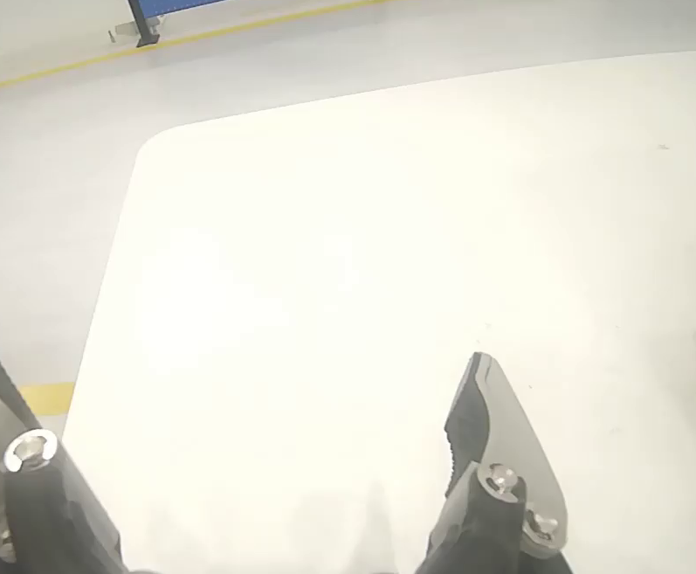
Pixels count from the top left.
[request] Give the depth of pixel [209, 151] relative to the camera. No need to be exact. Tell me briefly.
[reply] Pixel [209, 151] sits 481 mm from the camera.
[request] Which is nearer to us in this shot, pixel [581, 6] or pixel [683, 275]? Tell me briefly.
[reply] Weighing pixel [581, 6] against pixel [683, 275] for camera distance, the nearer is pixel [683, 275].
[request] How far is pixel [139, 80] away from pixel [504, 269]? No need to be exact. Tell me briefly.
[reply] The 3D distance between pixel [139, 80] and pixel [504, 269] comes to 2819 mm.
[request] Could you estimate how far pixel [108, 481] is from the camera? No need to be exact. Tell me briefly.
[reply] Pixel [108, 481] is at a depth of 234 mm.
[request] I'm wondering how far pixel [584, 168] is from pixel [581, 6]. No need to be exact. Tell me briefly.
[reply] The real-world distance between pixel [581, 6] and pixel [584, 168] is approximately 2738 mm.
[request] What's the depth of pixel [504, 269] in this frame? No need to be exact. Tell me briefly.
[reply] Relative to the camera, pixel [504, 269] sits at a depth of 348 mm.
